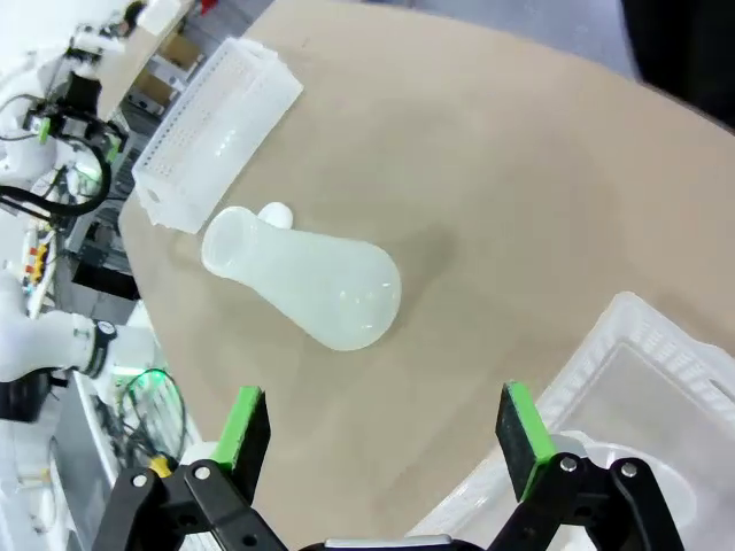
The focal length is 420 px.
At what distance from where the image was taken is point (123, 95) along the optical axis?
113.7 cm

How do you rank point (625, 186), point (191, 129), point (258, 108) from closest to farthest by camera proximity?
point (625, 186), point (258, 108), point (191, 129)

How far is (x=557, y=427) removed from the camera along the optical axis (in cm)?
27.4

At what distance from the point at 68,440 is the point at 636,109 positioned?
1.31 m

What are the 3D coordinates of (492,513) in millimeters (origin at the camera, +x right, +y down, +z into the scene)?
(94, 178, 278)

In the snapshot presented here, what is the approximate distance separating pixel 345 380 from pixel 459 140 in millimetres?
256

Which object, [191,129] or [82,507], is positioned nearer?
[191,129]

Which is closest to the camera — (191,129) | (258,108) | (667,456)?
(667,456)

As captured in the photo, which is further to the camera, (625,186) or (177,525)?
(625,186)

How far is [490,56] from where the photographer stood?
0.39 m

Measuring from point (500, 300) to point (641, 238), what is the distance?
0.415 ft

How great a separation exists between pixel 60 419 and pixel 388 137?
3.787 ft

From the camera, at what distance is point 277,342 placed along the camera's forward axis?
1.439 ft

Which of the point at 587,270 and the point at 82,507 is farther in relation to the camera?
the point at 82,507

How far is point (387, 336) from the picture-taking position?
37.0 centimetres

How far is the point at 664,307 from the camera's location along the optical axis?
25.4 centimetres

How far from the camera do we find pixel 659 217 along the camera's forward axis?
27.0 centimetres

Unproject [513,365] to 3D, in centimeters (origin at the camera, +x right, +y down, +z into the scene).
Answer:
(11.1, 6.4, 30.6)

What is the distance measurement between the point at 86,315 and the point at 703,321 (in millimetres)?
3551

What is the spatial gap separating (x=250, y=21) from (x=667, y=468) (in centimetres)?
320.7

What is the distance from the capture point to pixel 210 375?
0.48m

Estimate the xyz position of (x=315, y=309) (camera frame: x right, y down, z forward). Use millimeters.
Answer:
(-41, 20, 315)

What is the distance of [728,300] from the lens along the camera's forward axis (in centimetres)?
22.6
